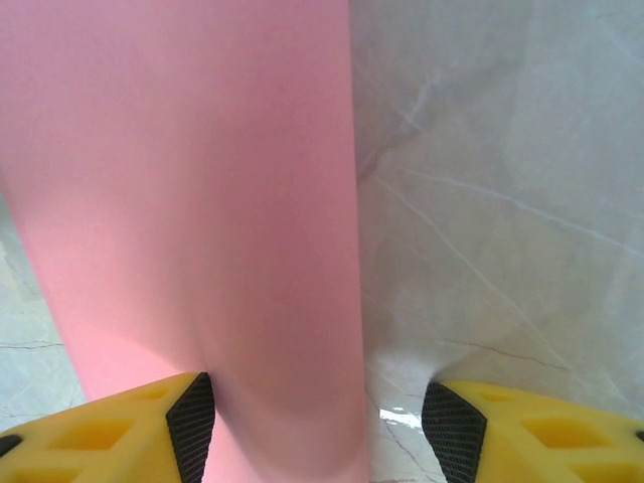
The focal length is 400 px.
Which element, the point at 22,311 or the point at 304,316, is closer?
the point at 304,316

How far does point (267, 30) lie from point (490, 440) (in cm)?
7.5

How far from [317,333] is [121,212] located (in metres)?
0.05

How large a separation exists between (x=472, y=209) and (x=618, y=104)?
1.04 inches

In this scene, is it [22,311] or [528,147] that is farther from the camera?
[22,311]

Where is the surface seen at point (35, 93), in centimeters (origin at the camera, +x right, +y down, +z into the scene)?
(-5.1, -2.7, 7.1)

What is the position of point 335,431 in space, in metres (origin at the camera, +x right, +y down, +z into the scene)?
(0.004, 0.045, 0.094)

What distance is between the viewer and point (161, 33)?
64 mm

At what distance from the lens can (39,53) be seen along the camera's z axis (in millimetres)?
68

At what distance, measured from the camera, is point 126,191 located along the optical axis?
0.249 feet

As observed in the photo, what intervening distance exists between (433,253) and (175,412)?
0.187 ft

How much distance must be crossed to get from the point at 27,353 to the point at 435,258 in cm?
11.9

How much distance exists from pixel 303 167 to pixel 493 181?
0.03 metres

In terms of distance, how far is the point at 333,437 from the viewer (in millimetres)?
95

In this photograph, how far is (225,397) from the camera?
0.09 m

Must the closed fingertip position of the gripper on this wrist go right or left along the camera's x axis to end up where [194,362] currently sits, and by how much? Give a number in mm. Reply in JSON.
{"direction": "left", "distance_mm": 30}

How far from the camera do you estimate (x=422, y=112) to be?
67mm

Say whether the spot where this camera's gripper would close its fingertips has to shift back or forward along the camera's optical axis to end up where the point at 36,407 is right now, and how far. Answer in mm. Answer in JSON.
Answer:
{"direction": "forward", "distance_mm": 33}

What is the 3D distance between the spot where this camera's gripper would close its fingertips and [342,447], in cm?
1.6

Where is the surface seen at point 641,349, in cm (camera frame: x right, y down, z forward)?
(6.2, 2.0, 7.5)

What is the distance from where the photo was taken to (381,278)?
8.1 cm

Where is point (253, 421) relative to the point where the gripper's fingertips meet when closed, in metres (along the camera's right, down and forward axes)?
(-0.017, 0.008, 0.002)

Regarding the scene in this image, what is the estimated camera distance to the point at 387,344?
0.287 feet

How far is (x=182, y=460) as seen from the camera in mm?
76
